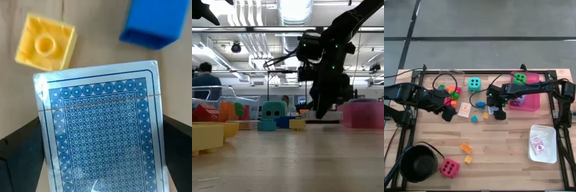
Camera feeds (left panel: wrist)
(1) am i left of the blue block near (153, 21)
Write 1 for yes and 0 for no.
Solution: 1
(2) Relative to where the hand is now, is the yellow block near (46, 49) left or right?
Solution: Left!
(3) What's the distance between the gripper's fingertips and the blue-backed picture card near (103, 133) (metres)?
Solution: That's about 0.02 m.
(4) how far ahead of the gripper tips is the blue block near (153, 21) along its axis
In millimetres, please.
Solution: Approximately 11 mm.
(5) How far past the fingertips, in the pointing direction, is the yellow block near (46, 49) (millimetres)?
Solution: That'd be 20 mm.
